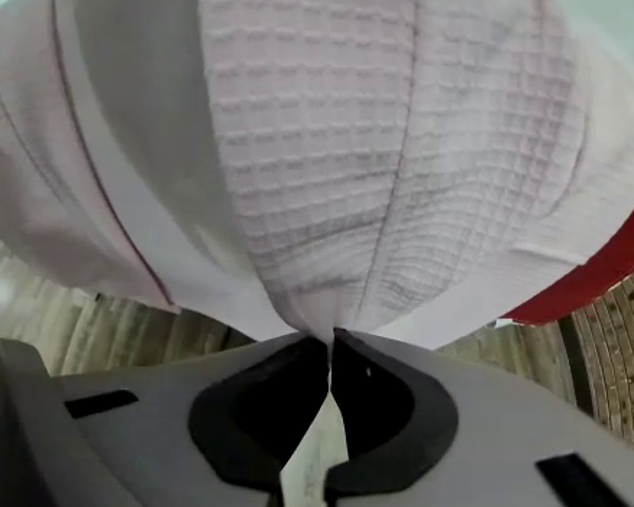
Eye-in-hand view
Input: Determine whether point (158,332) or point (372,349) is closer to the camera.
Output: Point (372,349).
Input: Quick one: depth of point (297,358)?
Output: 0.083m.
Input: So how far away from us is point (407,357) in this picture?
Output: 0.079m.
Input: Depth ordering question: point (261,374) in front of point (481,346) relative to the camera? Answer yes or no.
Output: Yes.
